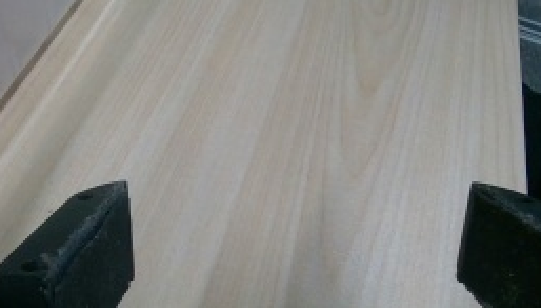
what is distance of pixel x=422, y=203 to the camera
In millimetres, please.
167
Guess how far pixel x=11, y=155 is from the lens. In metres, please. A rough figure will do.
0.15
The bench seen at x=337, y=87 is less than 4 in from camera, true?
No
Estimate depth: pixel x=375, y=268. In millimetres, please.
151
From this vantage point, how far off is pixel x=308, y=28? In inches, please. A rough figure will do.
8
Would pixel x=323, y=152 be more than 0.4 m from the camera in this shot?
No
